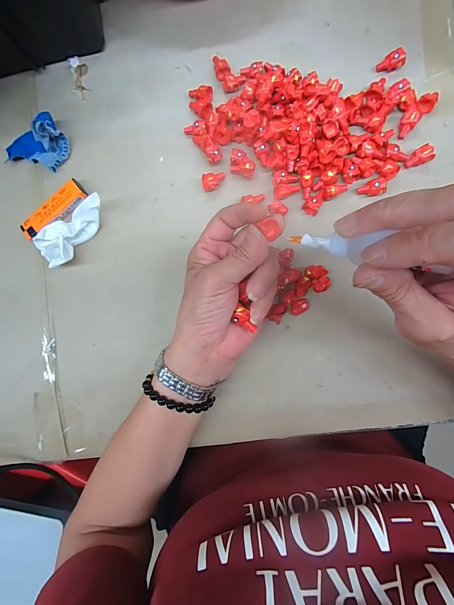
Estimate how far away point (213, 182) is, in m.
0.29
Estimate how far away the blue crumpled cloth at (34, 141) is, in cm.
29.9
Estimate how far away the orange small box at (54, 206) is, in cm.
30.2
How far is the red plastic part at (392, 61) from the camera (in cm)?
29.0
